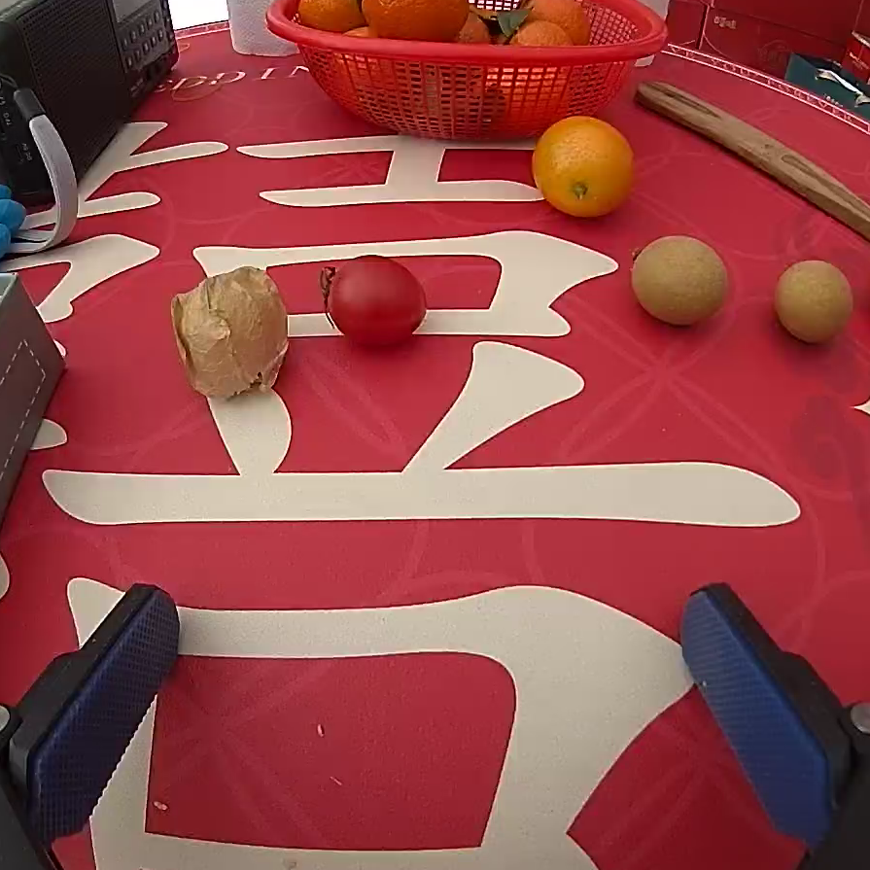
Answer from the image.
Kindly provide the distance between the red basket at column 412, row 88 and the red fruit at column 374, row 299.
0.097 m
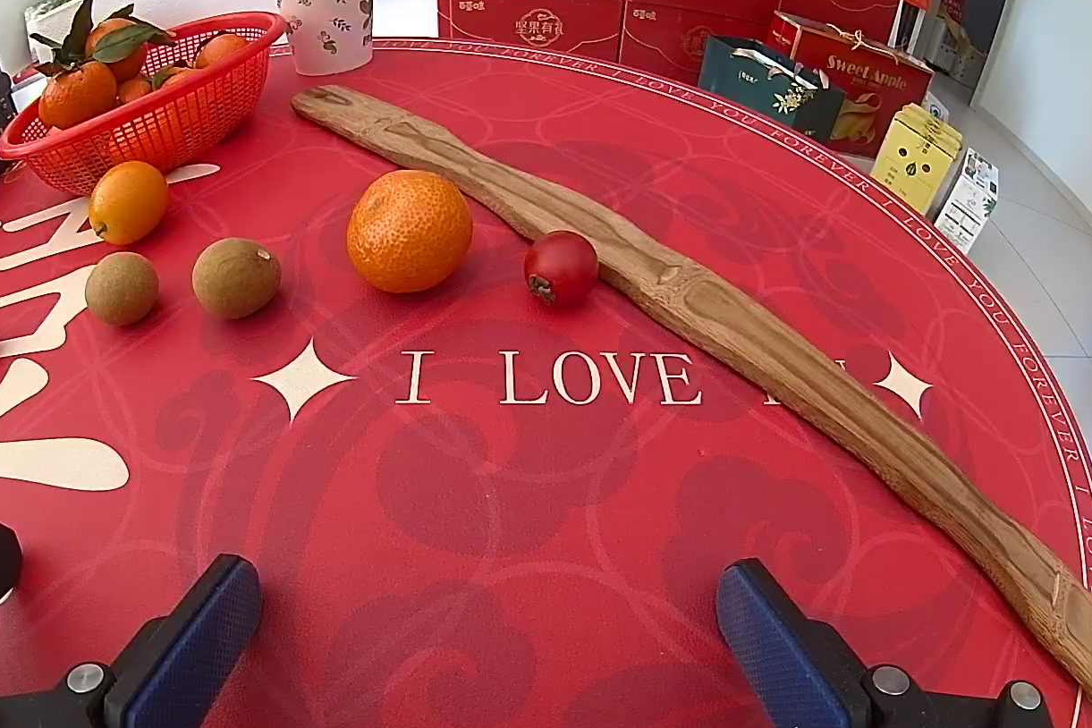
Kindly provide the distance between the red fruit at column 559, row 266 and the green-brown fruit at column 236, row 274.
0.092 m
